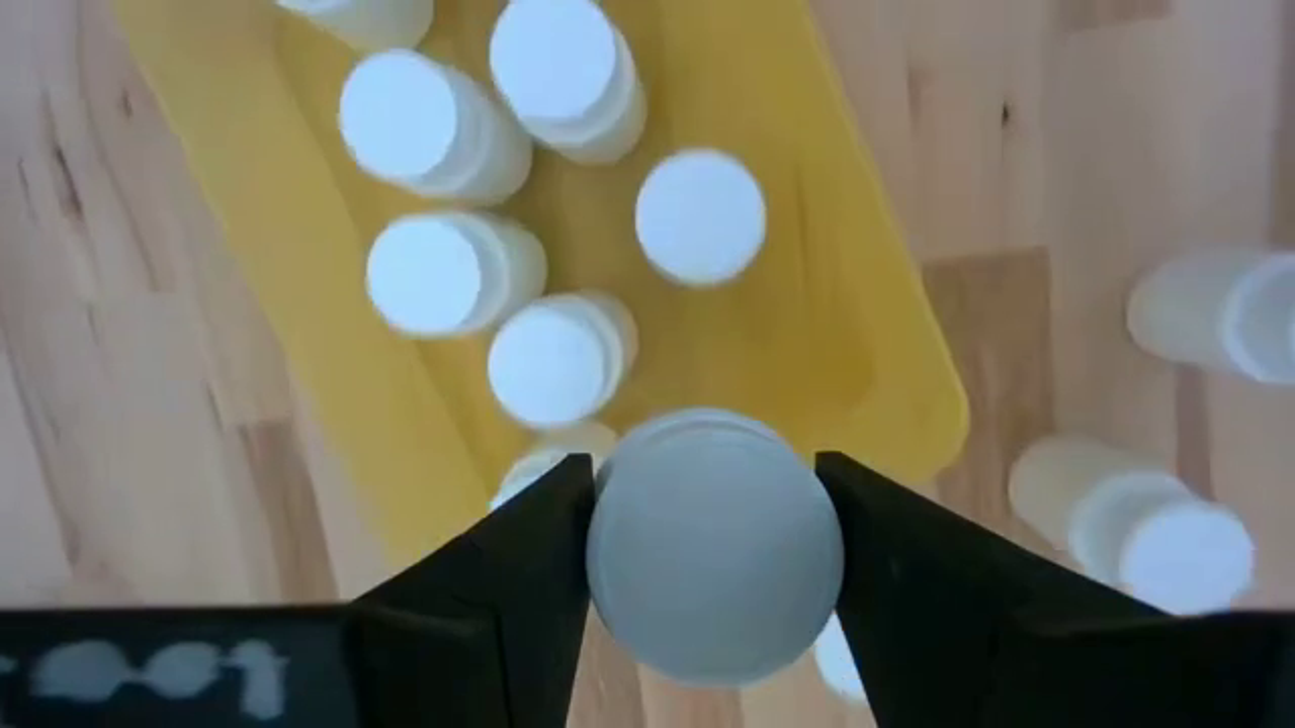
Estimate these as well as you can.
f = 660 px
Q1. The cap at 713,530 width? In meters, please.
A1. 0.035 meters.

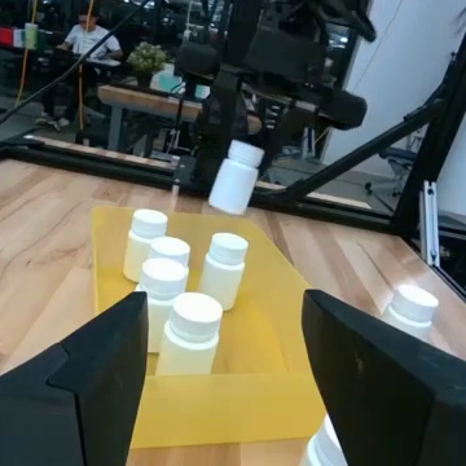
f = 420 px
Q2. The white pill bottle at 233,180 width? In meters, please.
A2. 0.039 meters.

